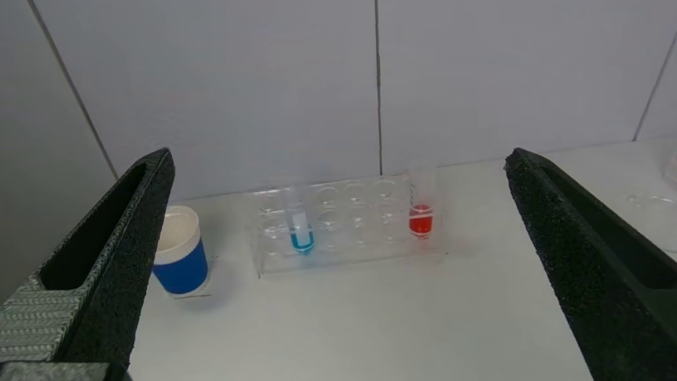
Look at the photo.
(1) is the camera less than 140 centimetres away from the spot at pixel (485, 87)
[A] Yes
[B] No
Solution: A
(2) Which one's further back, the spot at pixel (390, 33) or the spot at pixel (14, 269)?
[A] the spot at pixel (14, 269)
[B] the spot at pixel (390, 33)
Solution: A
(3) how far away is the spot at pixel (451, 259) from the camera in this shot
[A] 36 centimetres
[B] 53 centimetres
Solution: B
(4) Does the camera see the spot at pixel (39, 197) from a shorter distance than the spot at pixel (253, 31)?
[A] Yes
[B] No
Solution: B
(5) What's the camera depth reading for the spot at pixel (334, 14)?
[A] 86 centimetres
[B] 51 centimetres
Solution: B
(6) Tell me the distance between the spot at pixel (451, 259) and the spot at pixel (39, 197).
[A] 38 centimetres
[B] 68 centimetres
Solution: B
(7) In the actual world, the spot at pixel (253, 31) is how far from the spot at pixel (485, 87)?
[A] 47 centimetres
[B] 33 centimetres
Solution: B
